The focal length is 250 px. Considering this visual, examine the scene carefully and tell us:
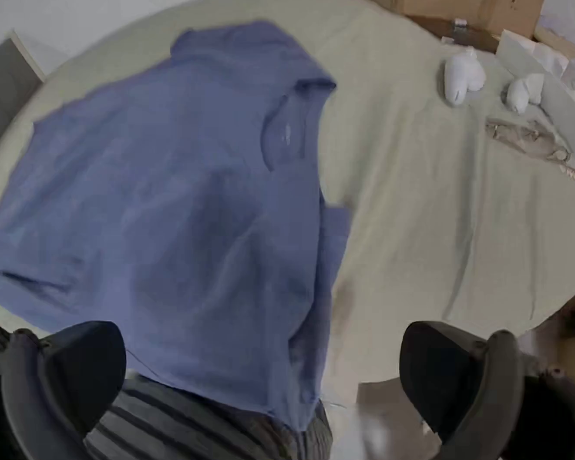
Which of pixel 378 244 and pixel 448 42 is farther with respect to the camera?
pixel 448 42

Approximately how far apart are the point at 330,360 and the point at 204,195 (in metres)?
0.172

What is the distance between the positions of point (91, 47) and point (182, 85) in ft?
3.404

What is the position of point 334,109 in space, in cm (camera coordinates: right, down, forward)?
(5.5, -13.1, 24.7)

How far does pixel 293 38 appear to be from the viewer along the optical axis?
311 mm

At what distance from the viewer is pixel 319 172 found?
214mm

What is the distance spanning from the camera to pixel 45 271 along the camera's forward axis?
18.9 centimetres

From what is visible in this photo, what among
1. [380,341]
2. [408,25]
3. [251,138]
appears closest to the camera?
[380,341]

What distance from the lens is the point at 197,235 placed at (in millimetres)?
198

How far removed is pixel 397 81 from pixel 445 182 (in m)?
0.161

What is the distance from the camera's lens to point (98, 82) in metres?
0.387

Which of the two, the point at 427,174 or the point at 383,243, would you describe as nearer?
the point at 383,243

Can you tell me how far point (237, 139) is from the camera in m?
0.238

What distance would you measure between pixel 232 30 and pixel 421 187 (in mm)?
378

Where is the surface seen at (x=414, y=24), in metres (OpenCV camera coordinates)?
(0.283, -0.415, 0.352)

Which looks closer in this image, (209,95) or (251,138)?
(251,138)

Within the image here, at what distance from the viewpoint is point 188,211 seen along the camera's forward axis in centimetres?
21.0

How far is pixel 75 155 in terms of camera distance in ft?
0.876

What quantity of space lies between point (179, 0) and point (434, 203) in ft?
3.785

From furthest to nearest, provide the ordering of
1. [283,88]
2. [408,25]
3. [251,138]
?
[408,25]
[283,88]
[251,138]

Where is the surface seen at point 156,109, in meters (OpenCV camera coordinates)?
(-0.173, -0.161, 0.273)

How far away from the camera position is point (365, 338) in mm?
158

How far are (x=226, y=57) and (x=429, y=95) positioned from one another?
11.18 inches
